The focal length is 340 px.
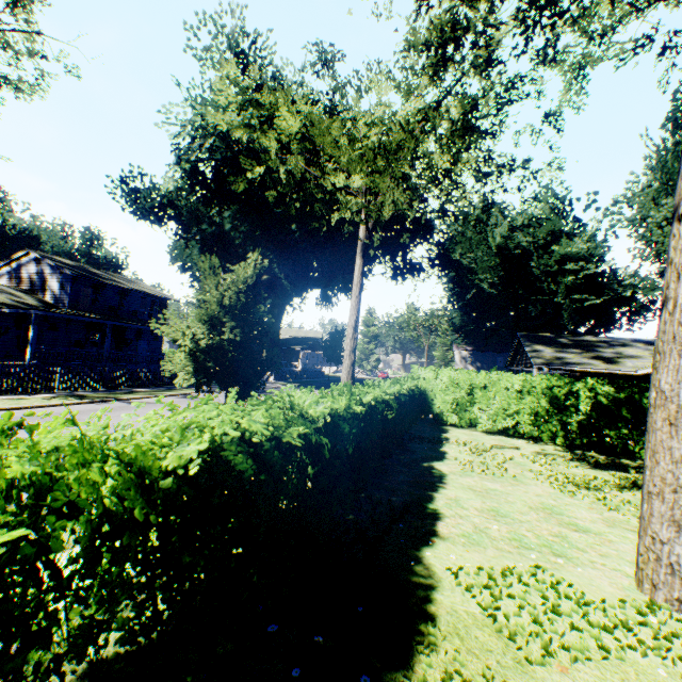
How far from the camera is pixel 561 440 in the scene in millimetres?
14430

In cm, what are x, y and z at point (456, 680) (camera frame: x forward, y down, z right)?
(313, 312, 106)

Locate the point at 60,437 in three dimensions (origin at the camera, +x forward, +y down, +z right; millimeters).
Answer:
(2346, 663, -1932)

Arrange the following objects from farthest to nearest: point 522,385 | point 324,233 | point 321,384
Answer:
point 321,384
point 324,233
point 522,385

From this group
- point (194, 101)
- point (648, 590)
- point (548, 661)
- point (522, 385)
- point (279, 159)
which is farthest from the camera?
point (279, 159)

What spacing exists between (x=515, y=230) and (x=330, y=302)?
26220 millimetres

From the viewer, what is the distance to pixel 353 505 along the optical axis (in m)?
6.13

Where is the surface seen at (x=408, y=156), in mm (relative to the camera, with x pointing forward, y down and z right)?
(16328, -8853, 3240)

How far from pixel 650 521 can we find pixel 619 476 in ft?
24.1

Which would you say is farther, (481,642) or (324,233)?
(324,233)

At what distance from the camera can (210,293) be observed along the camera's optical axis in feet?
28.1

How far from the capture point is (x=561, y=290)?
127 ft

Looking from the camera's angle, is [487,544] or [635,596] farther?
[487,544]

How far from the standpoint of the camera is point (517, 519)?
267 inches

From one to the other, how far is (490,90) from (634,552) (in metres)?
17.8

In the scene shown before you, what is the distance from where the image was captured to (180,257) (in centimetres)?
3812

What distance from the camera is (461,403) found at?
54.5ft

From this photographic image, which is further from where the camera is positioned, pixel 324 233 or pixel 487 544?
pixel 324 233

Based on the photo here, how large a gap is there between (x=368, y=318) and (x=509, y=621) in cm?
7285

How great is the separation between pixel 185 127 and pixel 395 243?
79.2 ft

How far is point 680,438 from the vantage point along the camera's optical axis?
4531mm

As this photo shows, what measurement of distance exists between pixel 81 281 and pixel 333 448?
33.2 metres

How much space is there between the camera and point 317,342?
210 feet
